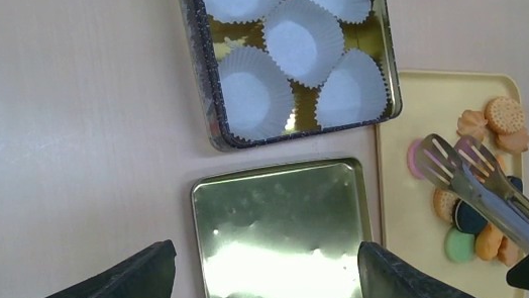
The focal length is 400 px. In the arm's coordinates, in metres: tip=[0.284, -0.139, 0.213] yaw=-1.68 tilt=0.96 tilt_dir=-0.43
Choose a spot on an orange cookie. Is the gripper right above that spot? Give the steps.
Orange cookie: pixel (504, 113)
Where the gripper would land: (177, 224)
Error right in the image ≈ 0.382 m
Error up in the image ≈ 0.123 m
Image right, in the arm's axes = (cos(yaw), sin(yaw)) = (cos(-1.68), sin(-1.68)) = (-0.109, -0.994)
Image up, in the arm's axes = (-sin(yaw), cos(yaw)) = (0.994, -0.109)
Move = error right × image right + error up × image up = 0.382 × (-0.109, -0.994) + 0.123 × (0.994, -0.109) = (0.081, -0.393) m
New position = tip + move = (0.284, -0.139) + (0.081, -0.393) = (0.365, -0.532) m
Length of the move = √(0.081² + (-0.393)²) = 0.401 m
Lined up (within 0.02 m)? 0.401 ≥ 0.02, so no
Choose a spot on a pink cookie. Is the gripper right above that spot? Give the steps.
Pink cookie: pixel (414, 170)
Where the gripper would land: (177, 224)
Error right in the image ≈ 0.255 m
Error up in the image ≈ 0.053 m
Image right, in the arm's axes = (cos(yaw), sin(yaw)) = (cos(-1.68), sin(-1.68)) = (-0.109, -0.994)
Image up, in the arm's axes = (-sin(yaw), cos(yaw)) = (0.994, -0.109)
Move = error right × image right + error up × image up = 0.255 × (-0.109, -0.994) + 0.053 × (0.994, -0.109) = (0.025, -0.259) m
New position = tip + move = (0.284, -0.139) + (0.025, -0.259) = (0.309, -0.398) m
Length of the move = √(0.025² + (-0.259)²) = 0.260 m
Lined up (within 0.02 m)? 0.260 ≥ 0.02, so no
